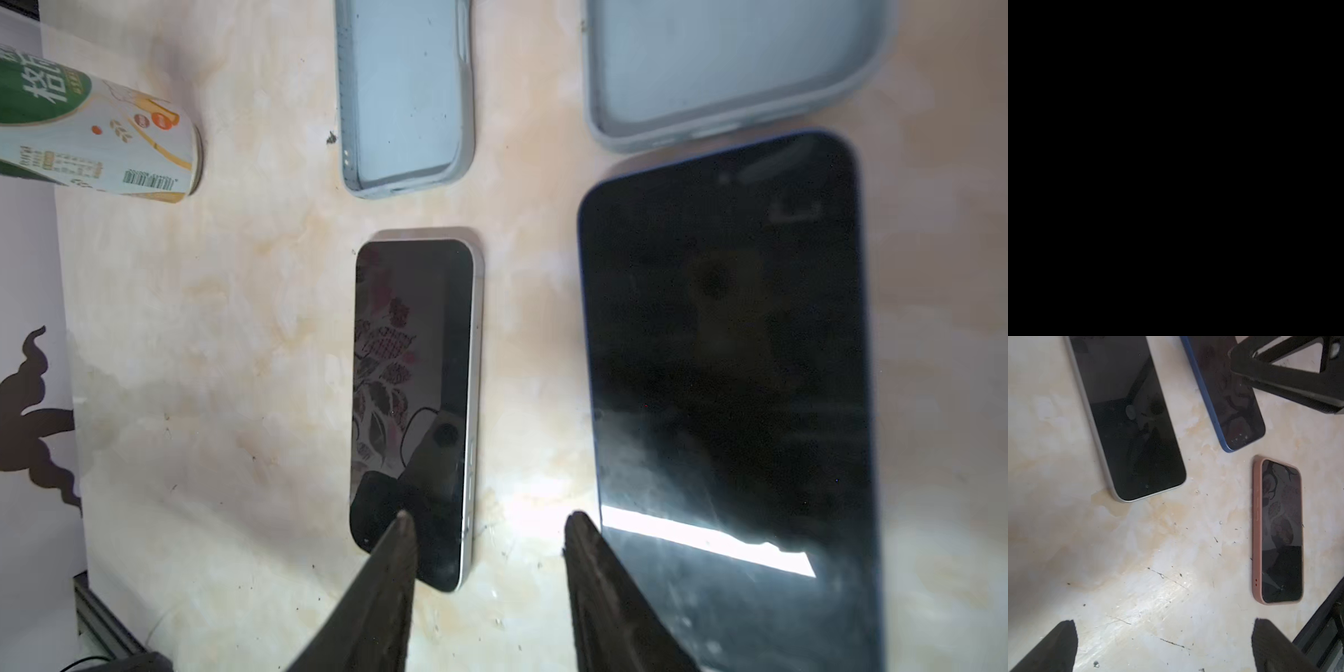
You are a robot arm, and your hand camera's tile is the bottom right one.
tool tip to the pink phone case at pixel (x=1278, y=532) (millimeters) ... 216
